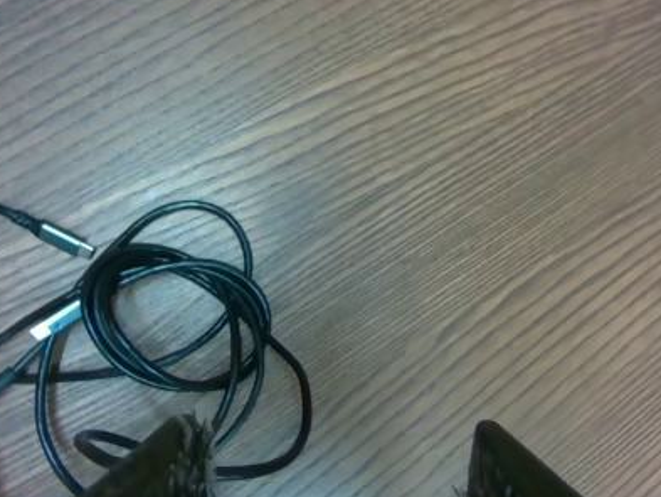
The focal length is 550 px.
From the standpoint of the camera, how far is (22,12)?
11.98 inches

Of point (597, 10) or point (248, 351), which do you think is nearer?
point (248, 351)

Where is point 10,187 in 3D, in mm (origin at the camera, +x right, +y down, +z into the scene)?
(-171, -32, 295)

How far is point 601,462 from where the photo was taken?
345mm

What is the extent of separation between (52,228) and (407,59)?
0.231 metres

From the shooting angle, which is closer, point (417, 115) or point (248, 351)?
point (248, 351)

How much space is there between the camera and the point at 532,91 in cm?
36.1

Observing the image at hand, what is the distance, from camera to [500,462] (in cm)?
7.7

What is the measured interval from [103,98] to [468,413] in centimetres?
28.2

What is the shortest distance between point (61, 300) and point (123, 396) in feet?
0.200

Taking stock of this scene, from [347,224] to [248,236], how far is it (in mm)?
59

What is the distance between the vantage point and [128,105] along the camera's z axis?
310 mm

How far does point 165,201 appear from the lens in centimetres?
31.0

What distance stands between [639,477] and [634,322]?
101mm

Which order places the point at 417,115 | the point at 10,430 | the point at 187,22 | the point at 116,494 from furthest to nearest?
the point at 417,115 > the point at 187,22 > the point at 10,430 > the point at 116,494

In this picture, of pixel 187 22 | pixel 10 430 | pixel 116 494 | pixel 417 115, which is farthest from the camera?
pixel 417 115

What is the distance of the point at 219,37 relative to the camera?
324mm

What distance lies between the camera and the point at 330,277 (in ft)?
1.061

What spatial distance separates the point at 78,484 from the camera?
287 millimetres

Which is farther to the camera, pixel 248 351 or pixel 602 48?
pixel 602 48

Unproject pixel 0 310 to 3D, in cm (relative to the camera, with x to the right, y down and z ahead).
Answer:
(-17.2, 3.2, 28.9)

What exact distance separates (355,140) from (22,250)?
195mm

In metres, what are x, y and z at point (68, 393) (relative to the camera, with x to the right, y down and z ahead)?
(-0.138, 0.076, 0.291)
